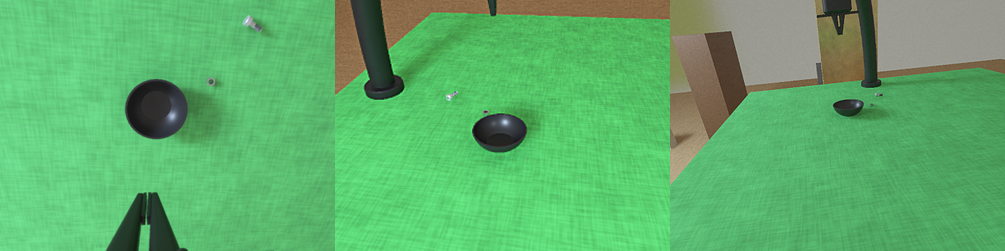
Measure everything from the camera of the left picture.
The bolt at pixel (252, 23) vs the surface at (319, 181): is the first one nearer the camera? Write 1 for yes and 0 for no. 1
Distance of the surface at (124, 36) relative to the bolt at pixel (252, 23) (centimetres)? About 19.3 cm
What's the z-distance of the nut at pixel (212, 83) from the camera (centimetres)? About 34.9 cm
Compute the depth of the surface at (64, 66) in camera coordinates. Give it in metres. About 0.328 m
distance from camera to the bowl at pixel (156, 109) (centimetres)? About 35.8 cm
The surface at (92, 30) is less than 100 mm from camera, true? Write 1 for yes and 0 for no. 0
